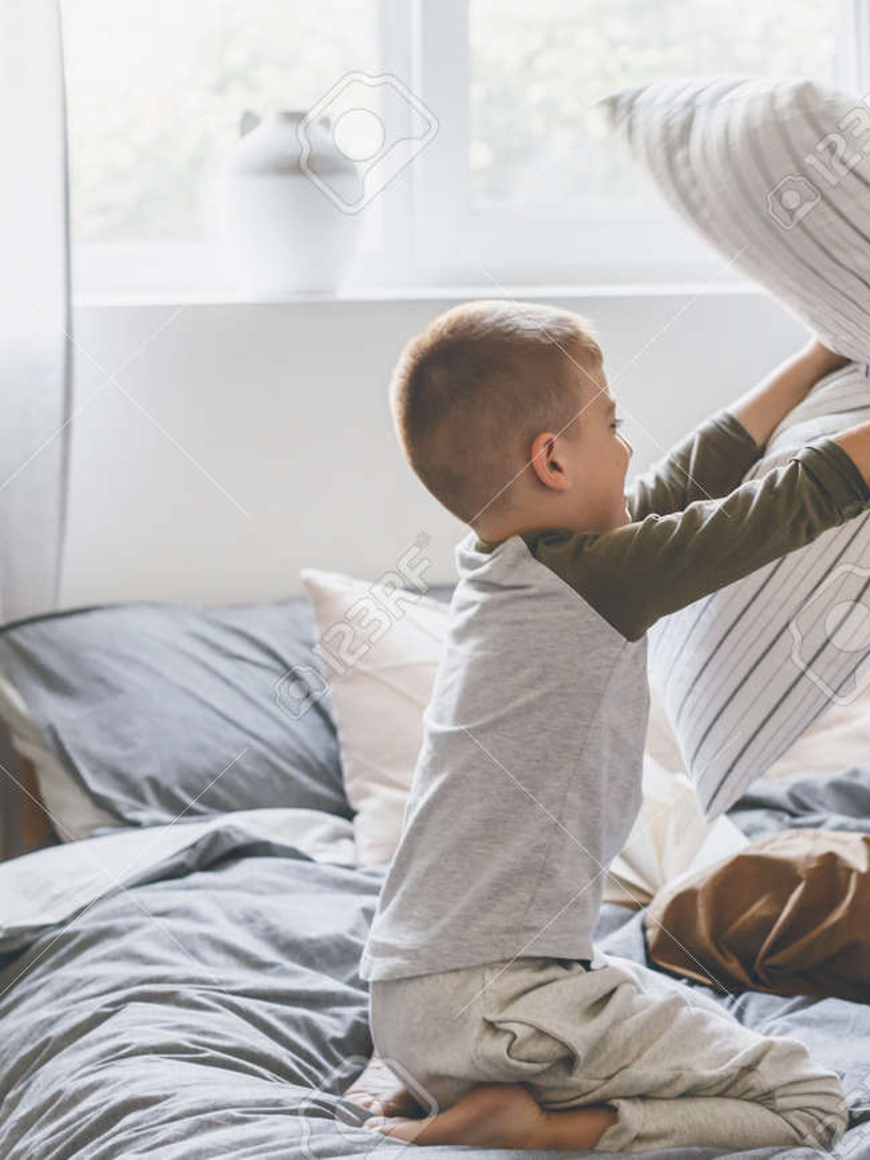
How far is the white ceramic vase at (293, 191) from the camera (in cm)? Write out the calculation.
Opposite edges: (292, 110), (292, 296)
Real size ≈ 27.3 cm
Apparent size = 296 - 110 = 186 px
Focal length ≈ 1590 px
Depth = focal length · real size / apparent size = 1590 · 27.3 / 186 = 233.4 cm
